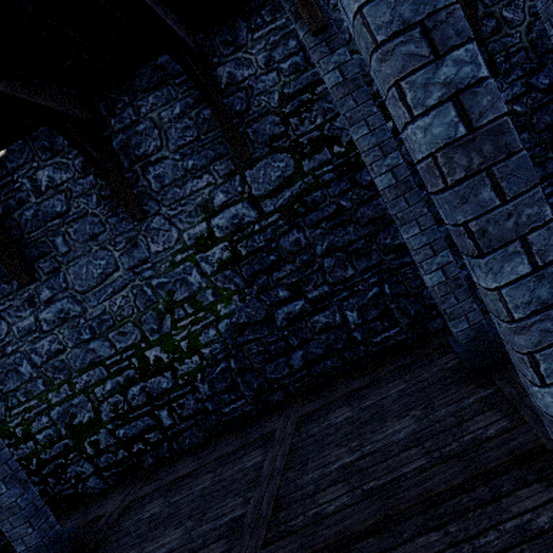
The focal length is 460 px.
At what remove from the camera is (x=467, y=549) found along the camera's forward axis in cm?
290

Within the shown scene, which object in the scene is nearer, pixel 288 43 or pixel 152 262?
pixel 288 43

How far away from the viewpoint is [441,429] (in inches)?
173

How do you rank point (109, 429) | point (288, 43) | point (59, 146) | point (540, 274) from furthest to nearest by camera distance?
point (109, 429) → point (59, 146) → point (288, 43) → point (540, 274)

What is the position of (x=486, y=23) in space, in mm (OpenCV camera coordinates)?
(3259, -3923, 6641)

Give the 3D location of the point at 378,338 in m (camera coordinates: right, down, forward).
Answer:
(1.69, 1.01, 7.28)

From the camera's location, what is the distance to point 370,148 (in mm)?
4883

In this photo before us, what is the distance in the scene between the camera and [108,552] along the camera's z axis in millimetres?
6290

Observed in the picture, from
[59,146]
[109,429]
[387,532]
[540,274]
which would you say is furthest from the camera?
[109,429]

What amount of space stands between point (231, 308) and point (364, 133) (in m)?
4.24

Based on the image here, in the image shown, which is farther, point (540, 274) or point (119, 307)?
point (119, 307)

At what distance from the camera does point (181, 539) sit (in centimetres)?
543

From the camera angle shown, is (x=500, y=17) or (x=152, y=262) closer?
(x=500, y=17)

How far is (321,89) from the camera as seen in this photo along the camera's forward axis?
735 cm

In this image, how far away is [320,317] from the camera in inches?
300

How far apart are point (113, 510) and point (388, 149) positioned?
22.0 ft

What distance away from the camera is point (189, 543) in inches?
206

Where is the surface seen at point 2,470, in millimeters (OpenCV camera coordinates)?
(-3349, 2420, 6355)

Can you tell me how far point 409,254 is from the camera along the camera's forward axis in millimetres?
6999

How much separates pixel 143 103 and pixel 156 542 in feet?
21.0

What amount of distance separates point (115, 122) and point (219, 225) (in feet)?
7.80

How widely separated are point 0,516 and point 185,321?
11.5ft

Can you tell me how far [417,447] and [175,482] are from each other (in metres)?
4.37
